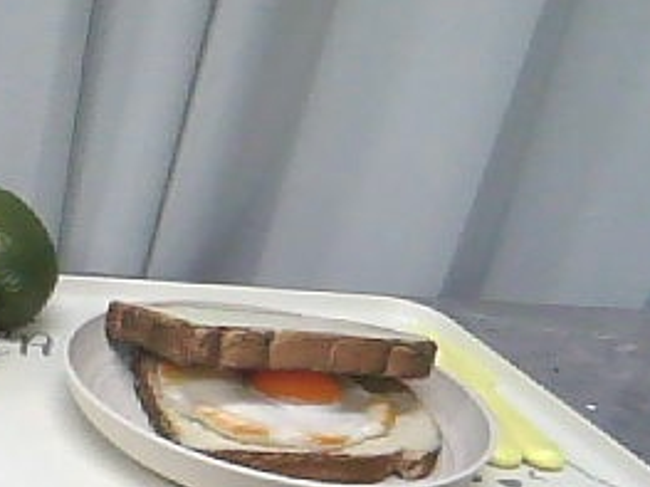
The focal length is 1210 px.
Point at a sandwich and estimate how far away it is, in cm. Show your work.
Location: (265, 389)
Edge pixels: (132, 372), (428, 414)
Size in the image = √((428 - 132)² + (414 - 372)²) = 299 px
Actual size ≈ 13.9 cm
Depth = focal length · actual size / size in the image = 1210 · 13.9 / 299 = 56.3 cm
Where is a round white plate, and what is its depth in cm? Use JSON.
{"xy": [463, 423], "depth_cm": 56.0}
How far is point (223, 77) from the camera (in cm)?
71.0
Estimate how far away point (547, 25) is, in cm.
78.4
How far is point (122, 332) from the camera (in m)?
0.560
